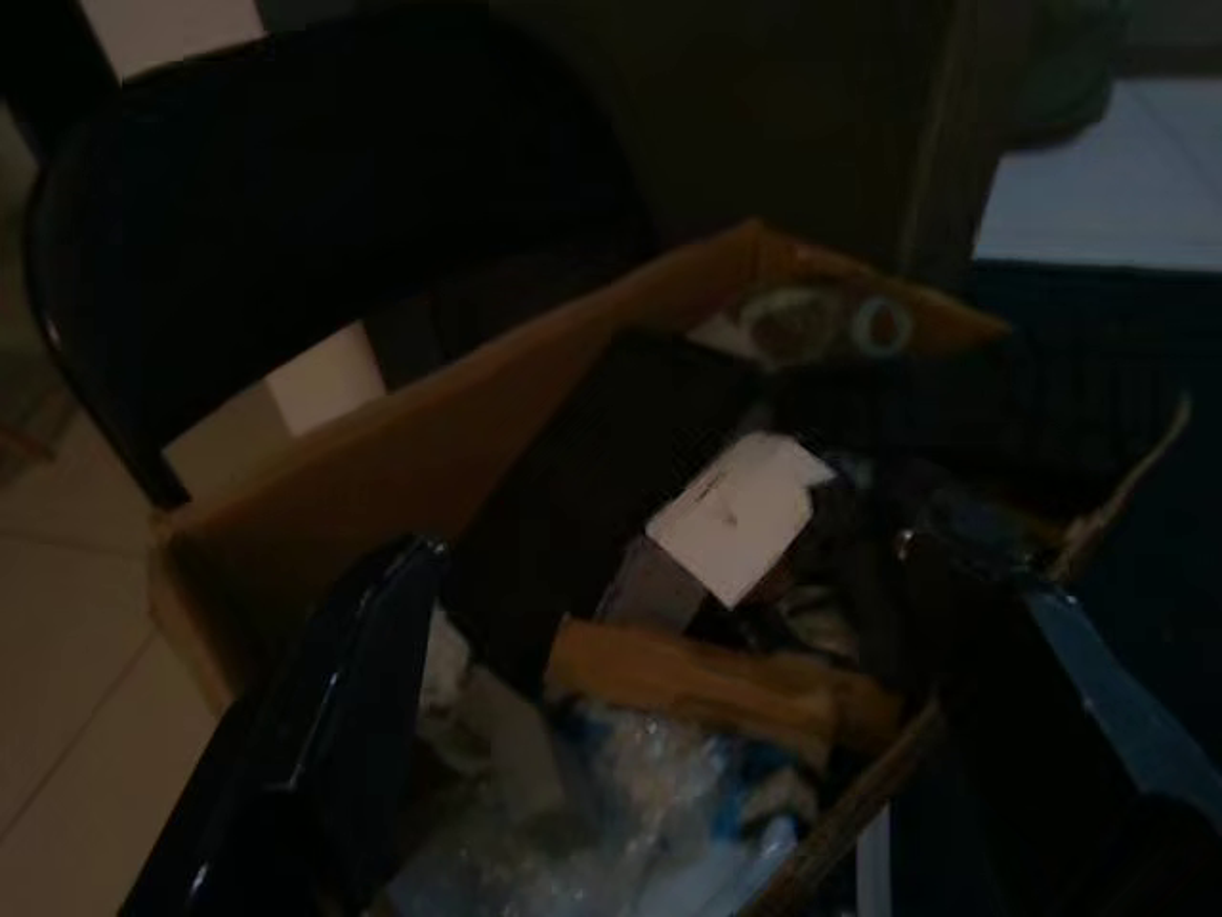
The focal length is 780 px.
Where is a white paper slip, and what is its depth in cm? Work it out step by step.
Pixel: (728, 530)
Edges: (688, 569), (799, 445)
Size in the image = √((799 − 688)² + (569 − 445)²) = 166 px
True size ≈ 7.6 cm
Depth = focal length × true size / size in the image = 780 × 7.6 / 166 = 35.7 cm
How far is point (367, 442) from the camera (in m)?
0.418
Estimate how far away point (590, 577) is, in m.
0.374
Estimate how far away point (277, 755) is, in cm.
6.7
